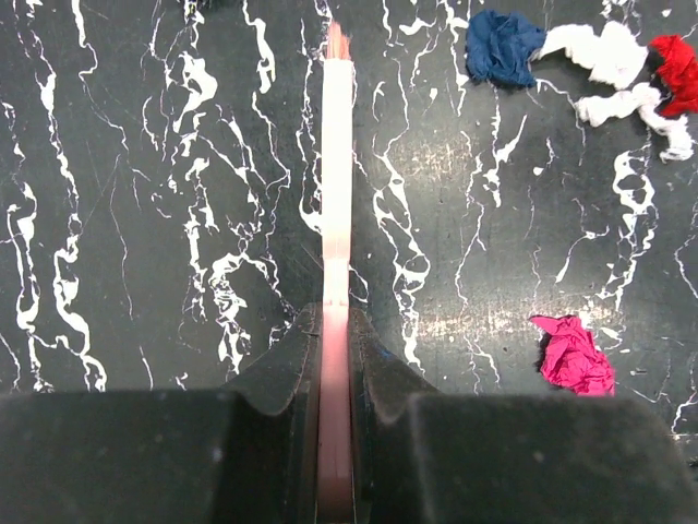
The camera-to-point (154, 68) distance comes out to 32.2 centimeters.
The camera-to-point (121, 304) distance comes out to 34.5 centimeters.
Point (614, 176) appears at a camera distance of 29.0 centimeters.
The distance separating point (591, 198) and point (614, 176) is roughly 2.1 centimeters.
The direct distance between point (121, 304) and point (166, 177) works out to 10.9 centimeters.
